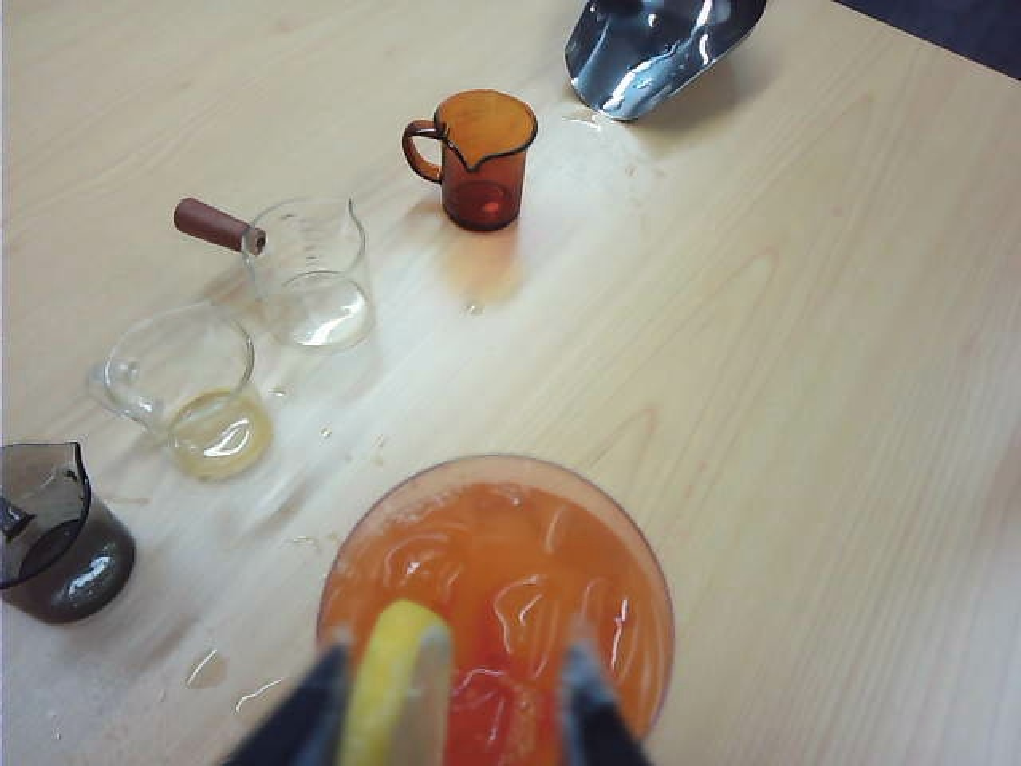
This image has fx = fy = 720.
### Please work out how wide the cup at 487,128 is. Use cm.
7.7 cm

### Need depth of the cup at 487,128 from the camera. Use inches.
16.7 in

